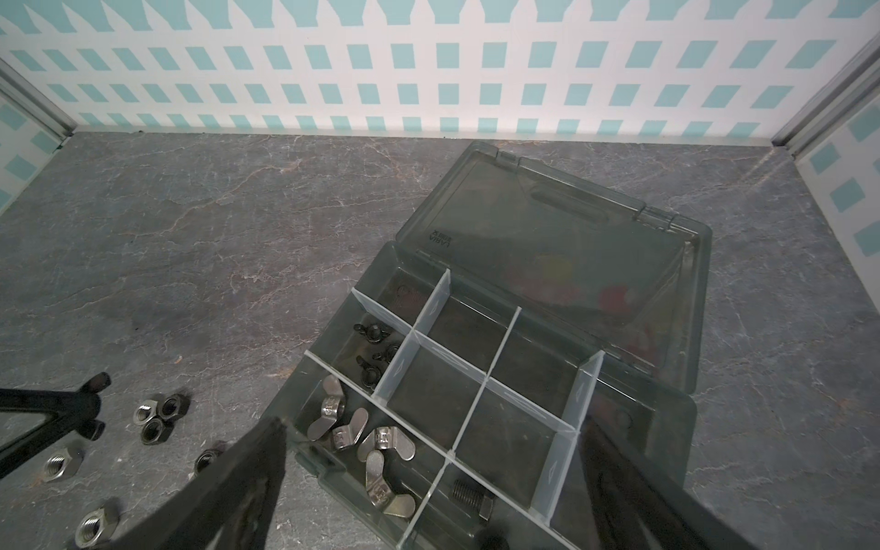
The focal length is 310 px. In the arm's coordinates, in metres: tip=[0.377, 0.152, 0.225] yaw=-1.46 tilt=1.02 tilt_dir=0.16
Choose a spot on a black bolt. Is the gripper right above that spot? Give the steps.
Black bolt: pixel (471, 495)
Where the gripper would land: (450, 459)
Gap right in the picture: about 0.016 m
Gap up in the picture: about -0.022 m
Picture right, in the arm's axes = (cos(yaw), sin(yaw)) = (cos(-1.46), sin(-1.46)) = (0.111, -0.994)
Picture up, in the arm's axes = (-sin(yaw), cos(yaw)) = (0.994, 0.111)
Move = gap right * picture right + gap up * picture up = 0.016 * (0.111, -0.994) + (-0.022) * (0.994, 0.111) = (-0.020, -0.018) m
New position = tip + move = (0.377, 0.152) + (-0.020, -0.018) = (0.357, 0.134) m
Distance to move = sqrt((-0.020)^2 + (-0.018)^2) = 0.027 m
Lined up (within 0.02 m)? 0.027 >= 0.02, so no
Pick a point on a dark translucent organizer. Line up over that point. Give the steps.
Dark translucent organizer: pixel (328, 469)
Where the gripper would land: (450, 459)
Gap right in the picture: about -0.096 m
Gap up in the picture: about -0.006 m
Picture right, in the arm's axes = (cos(yaw), sin(yaw)) = (cos(-1.46), sin(-1.46)) = (0.111, -0.994)
Picture up, in the arm's axes = (-sin(yaw), cos(yaw)) = (0.994, 0.111)
Move = gap right * picture right + gap up * picture up = -0.096 * (0.111, -0.994) + (-0.006) * (0.994, 0.111) = (-0.017, 0.095) m
New position = tip + move = (0.377, 0.152) + (-0.017, 0.095) = (0.360, 0.247) m
Distance to move = sqrt((-0.017)^2 + 0.095^2) = 0.097 m
Lined up to begin with (within 0.02 m)? 0.097 >= 0.02, so no
